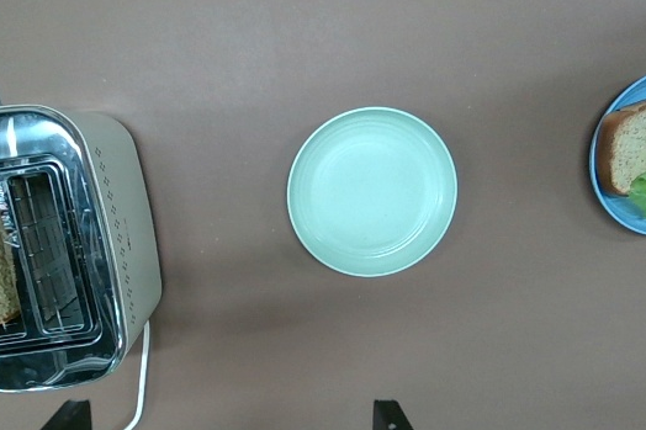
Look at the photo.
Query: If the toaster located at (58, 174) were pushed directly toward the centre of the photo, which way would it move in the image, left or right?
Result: right
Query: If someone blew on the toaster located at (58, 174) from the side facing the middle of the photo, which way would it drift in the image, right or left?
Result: left
